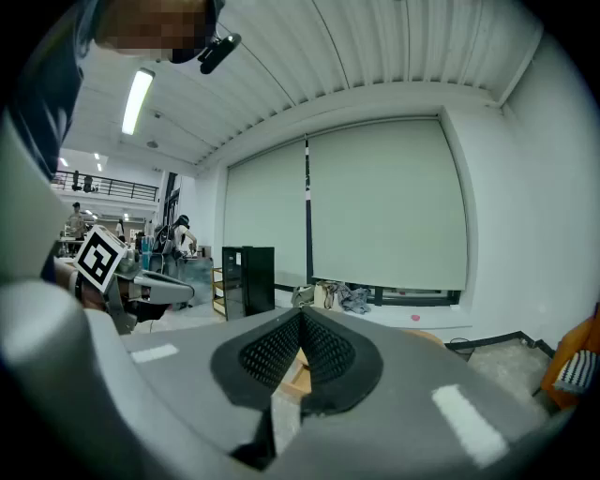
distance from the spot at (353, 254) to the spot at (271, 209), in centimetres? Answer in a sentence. The estimated distance from the spot at (271, 209) to the spot at (353, 254) is 125cm.
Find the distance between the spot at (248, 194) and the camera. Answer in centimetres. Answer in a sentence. In this image, the depth of the spot at (248, 194) is roughly 218cm.
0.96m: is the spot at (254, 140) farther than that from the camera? yep
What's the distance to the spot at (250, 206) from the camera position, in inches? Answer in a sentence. Measured from the camera, the spot at (250, 206) is 85in away.
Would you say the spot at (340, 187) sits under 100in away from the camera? yep
